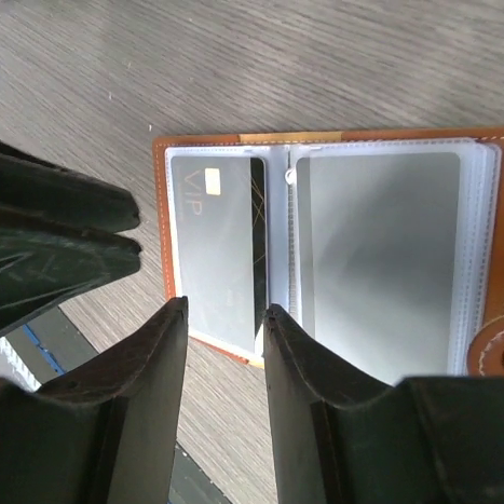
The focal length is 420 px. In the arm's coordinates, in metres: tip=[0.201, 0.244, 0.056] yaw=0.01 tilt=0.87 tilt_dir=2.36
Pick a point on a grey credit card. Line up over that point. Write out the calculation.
Grey credit card: pixel (219, 191)
Where the gripper would land: (277, 284)
Error right in the picture ≈ -0.027 m
Error up in the picture ≈ 0.036 m
Picture right, in the arm's axes = (cos(yaw), sin(yaw)) = (cos(0.01), sin(0.01)) = (1.000, 0.010)
Picture up, in the arm's axes = (-sin(yaw), cos(yaw)) = (-0.010, 1.000)
Move = error right × picture right + error up × picture up = -0.027 × (1.000, 0.010) + 0.036 × (-0.010, 1.000) = (-0.027, 0.036) m
Goal = tip + move = (0.201, 0.244) + (-0.027, 0.036) = (0.174, 0.280) m
Distance to move = √((-0.027)² + 0.036²) = 0.045 m
Already lined up (within 0.02 m)? 0.045 ≥ 0.02, so no
